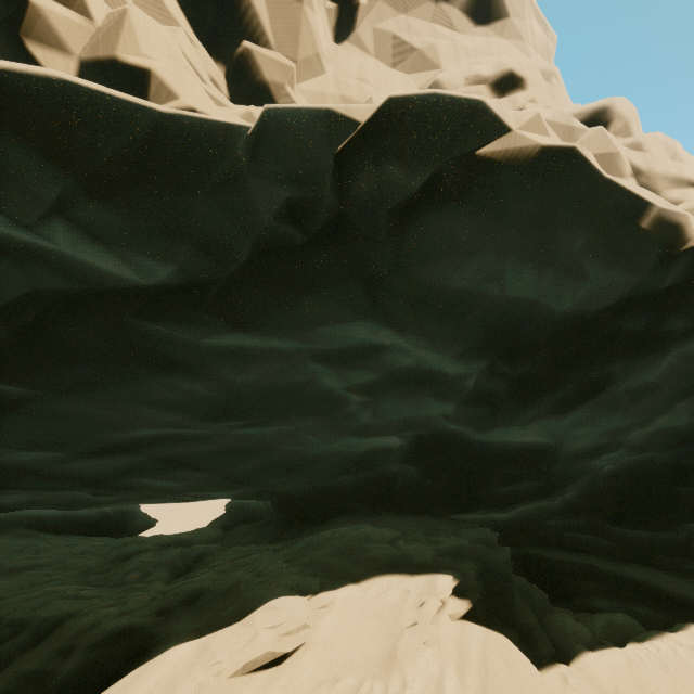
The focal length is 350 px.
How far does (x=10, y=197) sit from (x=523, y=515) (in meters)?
16.0

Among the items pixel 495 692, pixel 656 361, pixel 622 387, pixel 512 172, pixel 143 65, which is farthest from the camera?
pixel 143 65

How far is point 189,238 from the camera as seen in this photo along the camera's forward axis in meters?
4.12

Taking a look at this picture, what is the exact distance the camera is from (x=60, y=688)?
4.26 metres

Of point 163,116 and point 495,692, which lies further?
point 495,692

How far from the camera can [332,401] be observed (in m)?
7.23

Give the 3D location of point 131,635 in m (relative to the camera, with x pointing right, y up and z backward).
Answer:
(-3.15, -4.22, -5.07)

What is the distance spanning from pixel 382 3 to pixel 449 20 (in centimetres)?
385

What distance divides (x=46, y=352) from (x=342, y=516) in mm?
9386

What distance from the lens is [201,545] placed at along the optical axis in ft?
32.6

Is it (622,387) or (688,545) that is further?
(688,545)

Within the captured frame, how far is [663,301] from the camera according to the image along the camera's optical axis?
5.80 metres

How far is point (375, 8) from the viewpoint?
56.4 feet

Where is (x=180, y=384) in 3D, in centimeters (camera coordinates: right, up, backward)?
(-265, -59, -552)

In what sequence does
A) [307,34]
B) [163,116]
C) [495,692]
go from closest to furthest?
[163,116] → [495,692] → [307,34]

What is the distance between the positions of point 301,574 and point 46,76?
701cm

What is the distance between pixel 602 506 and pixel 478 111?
1272 cm

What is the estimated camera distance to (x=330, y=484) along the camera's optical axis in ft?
38.0

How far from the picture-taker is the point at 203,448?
7.64 m

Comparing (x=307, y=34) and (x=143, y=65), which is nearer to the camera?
(x=143, y=65)

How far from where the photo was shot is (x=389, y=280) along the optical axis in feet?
15.2

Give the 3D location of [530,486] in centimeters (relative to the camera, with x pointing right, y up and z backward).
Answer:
(533, -404, -1007)

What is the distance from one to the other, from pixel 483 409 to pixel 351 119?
20.8 ft
